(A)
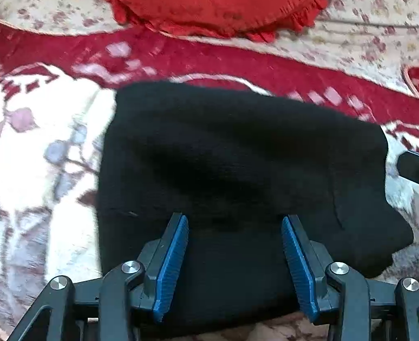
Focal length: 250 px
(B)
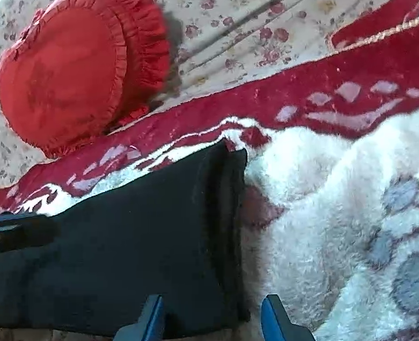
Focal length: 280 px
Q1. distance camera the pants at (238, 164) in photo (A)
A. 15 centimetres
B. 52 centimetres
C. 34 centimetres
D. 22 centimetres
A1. A

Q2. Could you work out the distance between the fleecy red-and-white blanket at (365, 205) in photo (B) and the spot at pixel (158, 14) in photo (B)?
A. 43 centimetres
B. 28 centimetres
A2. A

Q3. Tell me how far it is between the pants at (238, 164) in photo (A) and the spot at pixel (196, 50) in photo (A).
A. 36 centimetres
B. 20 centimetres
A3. B

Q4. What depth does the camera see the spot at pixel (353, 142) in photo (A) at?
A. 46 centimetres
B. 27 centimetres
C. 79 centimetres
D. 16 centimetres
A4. D

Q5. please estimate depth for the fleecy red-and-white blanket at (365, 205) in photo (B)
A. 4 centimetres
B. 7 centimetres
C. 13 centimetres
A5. C

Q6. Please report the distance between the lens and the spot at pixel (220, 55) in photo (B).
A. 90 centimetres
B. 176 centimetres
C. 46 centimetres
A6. C

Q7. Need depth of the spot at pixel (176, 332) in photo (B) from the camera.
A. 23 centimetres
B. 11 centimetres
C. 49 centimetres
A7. B

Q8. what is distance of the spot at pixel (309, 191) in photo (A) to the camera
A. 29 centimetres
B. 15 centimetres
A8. B

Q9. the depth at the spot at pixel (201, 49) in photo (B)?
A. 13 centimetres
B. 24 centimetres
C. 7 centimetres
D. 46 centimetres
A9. D

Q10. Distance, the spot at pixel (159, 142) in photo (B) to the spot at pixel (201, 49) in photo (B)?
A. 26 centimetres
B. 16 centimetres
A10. A

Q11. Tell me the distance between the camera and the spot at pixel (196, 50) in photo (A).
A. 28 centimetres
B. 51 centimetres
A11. A

